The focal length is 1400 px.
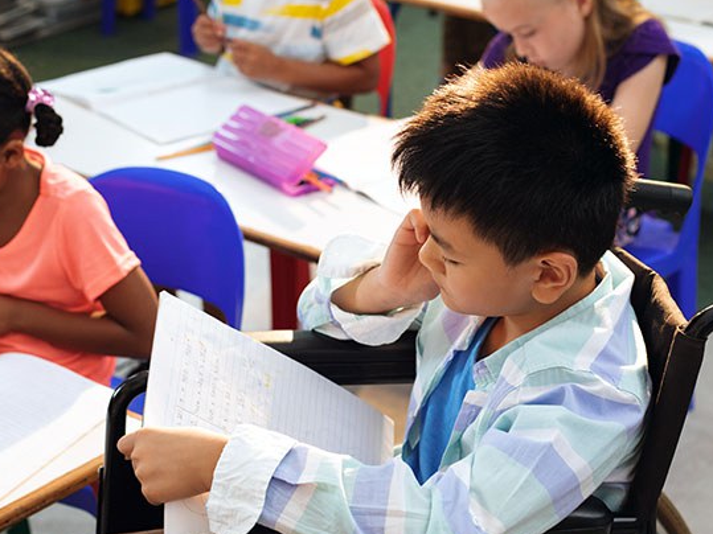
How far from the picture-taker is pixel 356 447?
1.53 meters

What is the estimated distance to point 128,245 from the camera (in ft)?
6.89

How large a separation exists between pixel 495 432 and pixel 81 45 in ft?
12.8

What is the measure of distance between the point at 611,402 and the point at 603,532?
12 centimetres

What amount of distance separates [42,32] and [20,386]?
3.51 meters

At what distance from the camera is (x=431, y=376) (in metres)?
1.51

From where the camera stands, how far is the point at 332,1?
9.34ft

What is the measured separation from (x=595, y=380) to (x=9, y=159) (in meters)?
0.95

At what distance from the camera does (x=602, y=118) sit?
4.40 ft

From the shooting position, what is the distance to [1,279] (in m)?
1.97

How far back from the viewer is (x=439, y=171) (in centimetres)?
129

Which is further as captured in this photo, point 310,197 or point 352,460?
point 310,197

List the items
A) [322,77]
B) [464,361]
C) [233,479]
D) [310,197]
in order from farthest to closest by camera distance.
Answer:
[322,77], [310,197], [464,361], [233,479]

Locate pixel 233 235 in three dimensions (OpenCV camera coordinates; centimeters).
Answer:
(-18, -4, 199)

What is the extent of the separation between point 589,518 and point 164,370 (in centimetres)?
43

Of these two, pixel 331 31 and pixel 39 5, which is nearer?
pixel 331 31

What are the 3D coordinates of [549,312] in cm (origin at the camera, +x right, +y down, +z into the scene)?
(19, 5, 140)

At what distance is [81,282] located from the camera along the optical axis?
192cm

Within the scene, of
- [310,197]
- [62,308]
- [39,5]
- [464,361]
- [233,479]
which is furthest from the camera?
[39,5]

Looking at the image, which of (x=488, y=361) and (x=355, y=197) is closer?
(x=488, y=361)

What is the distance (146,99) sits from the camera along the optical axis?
2762 mm

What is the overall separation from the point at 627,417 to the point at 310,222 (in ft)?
3.42

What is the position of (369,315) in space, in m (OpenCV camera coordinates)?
(0.01, 0.05, 1.57)
